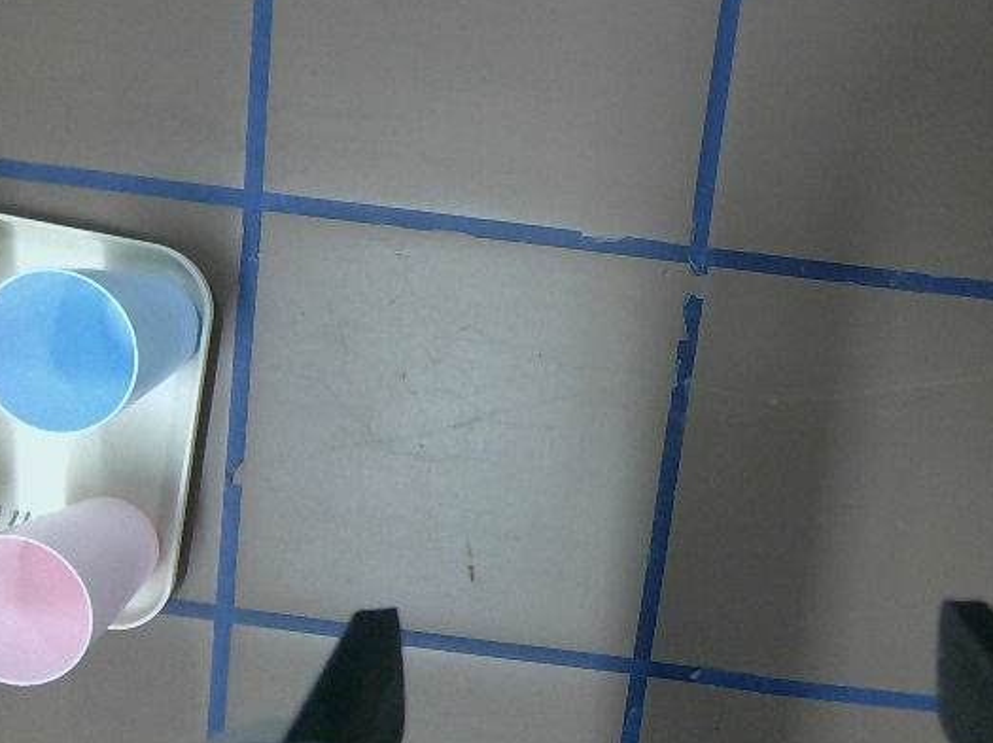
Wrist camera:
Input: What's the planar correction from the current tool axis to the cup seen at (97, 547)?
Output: left 10.5in; down 3.7in
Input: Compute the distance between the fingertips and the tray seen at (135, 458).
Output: about 16.8in
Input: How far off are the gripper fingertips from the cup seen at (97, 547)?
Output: about 15.3in
